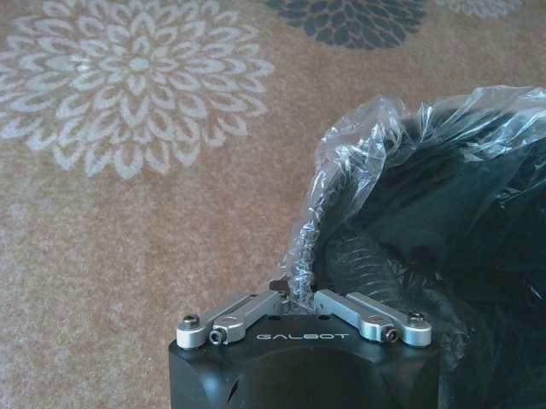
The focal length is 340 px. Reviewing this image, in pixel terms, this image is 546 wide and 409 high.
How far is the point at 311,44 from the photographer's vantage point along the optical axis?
643mm

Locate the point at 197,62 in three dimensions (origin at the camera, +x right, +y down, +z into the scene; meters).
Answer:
(-0.135, -0.256, 0.583)

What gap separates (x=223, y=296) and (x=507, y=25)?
2.823ft

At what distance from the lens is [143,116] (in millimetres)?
519

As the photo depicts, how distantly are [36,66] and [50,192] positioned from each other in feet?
0.77

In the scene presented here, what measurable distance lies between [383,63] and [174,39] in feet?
1.29

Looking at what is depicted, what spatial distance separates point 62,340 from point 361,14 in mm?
772

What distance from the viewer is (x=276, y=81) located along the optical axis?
589 millimetres

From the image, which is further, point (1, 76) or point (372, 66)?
point (372, 66)

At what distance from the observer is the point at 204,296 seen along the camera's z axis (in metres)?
0.42

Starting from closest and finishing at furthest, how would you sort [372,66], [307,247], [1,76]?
[307,247]
[1,76]
[372,66]

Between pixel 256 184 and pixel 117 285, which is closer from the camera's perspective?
pixel 117 285

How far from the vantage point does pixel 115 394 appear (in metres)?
0.36

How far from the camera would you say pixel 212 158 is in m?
0.50

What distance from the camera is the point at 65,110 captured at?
50.5 centimetres

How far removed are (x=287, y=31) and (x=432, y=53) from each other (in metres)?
0.30

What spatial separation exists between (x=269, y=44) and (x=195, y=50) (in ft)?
0.45

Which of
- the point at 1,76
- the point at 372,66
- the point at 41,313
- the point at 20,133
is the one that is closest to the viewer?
the point at 41,313

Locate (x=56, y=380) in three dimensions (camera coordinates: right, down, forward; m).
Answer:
(-0.234, 0.184, 0.358)

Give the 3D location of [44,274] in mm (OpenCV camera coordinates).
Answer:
(-277, 79, 402)

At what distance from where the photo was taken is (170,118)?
525 millimetres

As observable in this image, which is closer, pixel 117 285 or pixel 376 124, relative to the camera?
pixel 376 124

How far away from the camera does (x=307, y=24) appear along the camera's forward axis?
66.7cm
